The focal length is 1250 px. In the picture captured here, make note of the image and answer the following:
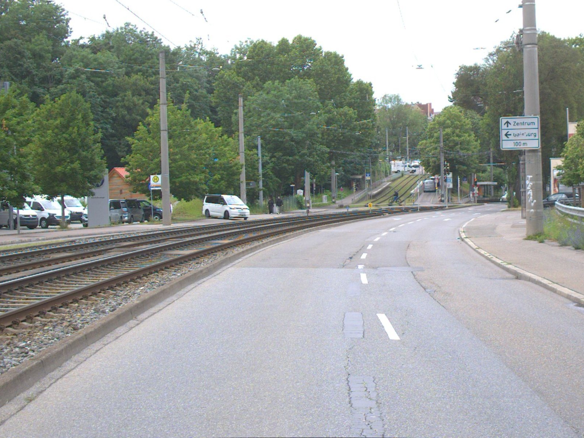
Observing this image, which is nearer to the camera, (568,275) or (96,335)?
(96,335)

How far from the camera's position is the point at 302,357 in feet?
38.7

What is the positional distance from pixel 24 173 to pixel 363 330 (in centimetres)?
4906

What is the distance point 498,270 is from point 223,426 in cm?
1988

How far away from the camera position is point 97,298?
18.9 m

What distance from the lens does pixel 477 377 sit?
10679 mm

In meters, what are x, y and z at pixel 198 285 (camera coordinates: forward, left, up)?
(21.23, 1.59, -1.12)

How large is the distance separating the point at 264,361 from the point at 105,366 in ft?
4.86

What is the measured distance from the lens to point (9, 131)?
5966 cm

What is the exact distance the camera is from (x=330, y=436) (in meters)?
8.01

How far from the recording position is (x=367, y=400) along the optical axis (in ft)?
30.7

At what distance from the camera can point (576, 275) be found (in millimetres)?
23521

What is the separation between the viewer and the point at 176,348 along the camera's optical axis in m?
12.5

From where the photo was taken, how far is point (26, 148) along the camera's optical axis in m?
62.0

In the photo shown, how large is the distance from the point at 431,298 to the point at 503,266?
372 inches

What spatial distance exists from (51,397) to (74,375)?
1327 millimetres

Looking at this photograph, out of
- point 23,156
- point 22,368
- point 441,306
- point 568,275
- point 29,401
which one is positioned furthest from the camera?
point 23,156

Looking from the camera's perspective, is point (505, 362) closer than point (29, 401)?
No

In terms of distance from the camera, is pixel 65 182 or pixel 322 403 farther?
pixel 65 182

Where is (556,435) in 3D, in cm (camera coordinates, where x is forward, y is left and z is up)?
(823, -175, -142)

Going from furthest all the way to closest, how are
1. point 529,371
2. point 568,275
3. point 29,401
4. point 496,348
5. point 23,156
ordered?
point 23,156 → point 568,275 → point 496,348 → point 529,371 → point 29,401

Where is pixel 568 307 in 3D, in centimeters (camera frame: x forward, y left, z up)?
(1814, -402, -128)

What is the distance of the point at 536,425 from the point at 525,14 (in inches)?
1368
